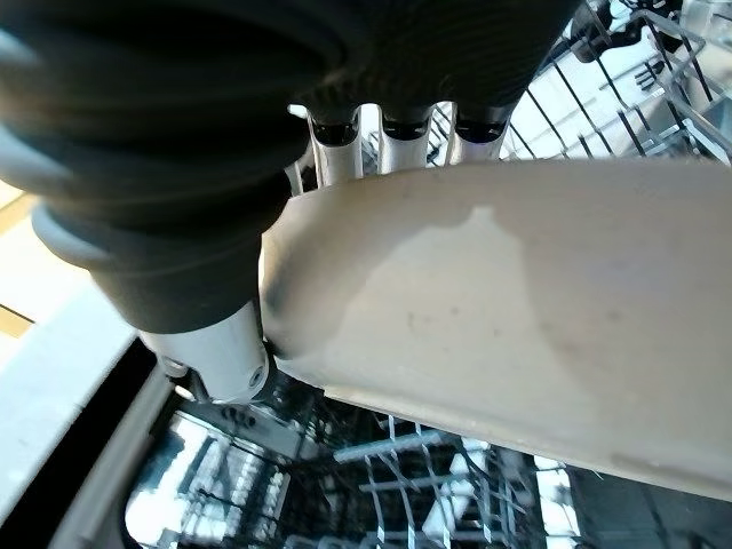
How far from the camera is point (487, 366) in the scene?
0.075 metres

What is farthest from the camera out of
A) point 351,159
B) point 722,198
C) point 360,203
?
point 351,159

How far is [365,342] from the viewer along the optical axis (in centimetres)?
8.9

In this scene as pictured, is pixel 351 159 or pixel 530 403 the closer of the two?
pixel 530 403

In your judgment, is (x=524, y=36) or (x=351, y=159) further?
(x=351, y=159)

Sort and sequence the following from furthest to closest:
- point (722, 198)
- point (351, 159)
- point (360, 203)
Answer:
point (351, 159)
point (360, 203)
point (722, 198)

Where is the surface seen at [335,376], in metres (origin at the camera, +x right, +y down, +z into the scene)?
(-0.004, 0.024, 0.100)

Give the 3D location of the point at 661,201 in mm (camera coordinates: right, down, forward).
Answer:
(56, -16, 64)

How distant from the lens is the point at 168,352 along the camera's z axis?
0.300ft

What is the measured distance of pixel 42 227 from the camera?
0.061 metres

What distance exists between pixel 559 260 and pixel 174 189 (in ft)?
0.225

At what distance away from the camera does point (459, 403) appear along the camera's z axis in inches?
3.15

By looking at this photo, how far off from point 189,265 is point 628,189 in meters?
0.083

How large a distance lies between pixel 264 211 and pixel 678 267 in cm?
7.4

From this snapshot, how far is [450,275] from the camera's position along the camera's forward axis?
0.078 metres

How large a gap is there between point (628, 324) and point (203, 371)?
96 millimetres

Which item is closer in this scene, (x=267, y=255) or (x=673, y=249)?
(x=673, y=249)

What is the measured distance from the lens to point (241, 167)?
0.187 ft

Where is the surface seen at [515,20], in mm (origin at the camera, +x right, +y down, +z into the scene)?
(30, -49, 66)

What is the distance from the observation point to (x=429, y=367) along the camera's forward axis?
0.081 metres

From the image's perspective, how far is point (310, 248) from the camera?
95mm

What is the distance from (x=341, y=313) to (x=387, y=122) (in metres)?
0.075
